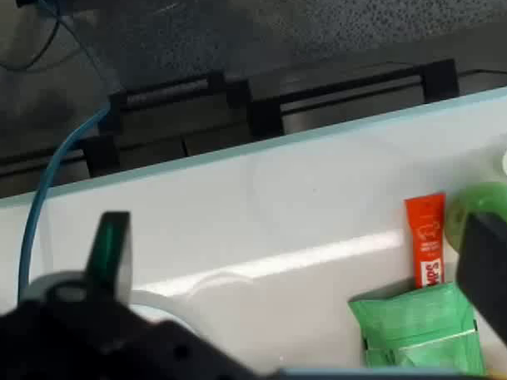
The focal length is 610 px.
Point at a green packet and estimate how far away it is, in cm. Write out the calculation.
Position in the image: (419, 326)
Edges: (364, 347), (476, 326)
Span in the image = √((476 − 364)² + (347 − 326)²) = 114 px
Physical span ≈ 9.5 cm
Depth = focal length × physical span / span in the image = 610 × 9.5 / 114 = 50.8 cm
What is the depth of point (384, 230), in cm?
53.6
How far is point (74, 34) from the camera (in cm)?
130.1
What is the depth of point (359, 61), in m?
1.34
